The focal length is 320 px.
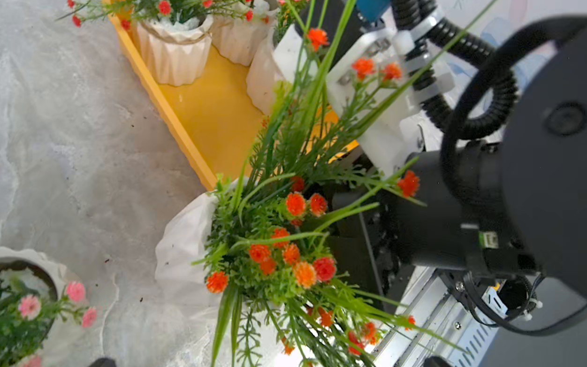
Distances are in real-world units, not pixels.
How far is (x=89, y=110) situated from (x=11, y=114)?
7.2 cm

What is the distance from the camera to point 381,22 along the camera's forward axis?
145 mm

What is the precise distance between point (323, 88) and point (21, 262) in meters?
0.242

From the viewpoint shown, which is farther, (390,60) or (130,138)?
(130,138)

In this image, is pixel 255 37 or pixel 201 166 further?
pixel 255 37

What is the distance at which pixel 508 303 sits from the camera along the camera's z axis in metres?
0.493

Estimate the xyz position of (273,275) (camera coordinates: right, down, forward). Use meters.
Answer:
(-0.009, 0.039, 0.139)

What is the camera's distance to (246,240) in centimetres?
15.1

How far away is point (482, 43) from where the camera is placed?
0.430 feet

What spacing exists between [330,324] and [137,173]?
282 mm

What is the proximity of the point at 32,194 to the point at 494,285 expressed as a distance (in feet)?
1.991

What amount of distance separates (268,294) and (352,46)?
11.1cm

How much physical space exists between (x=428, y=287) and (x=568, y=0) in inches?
19.90

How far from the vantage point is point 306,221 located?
0.144m

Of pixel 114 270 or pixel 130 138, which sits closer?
pixel 114 270

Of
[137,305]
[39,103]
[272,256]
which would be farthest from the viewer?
[39,103]

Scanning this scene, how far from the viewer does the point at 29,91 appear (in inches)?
12.65

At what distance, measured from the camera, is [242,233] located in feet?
0.527

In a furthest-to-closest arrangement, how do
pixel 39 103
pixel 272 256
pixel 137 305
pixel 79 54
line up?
pixel 79 54 → pixel 39 103 → pixel 137 305 → pixel 272 256

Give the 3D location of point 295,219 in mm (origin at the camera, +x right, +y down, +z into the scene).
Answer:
(0, 16, 142)

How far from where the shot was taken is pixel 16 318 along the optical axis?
5.45 inches

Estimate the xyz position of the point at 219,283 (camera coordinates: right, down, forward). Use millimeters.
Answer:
(-36, 46, 149)

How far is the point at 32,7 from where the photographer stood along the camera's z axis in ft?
1.162
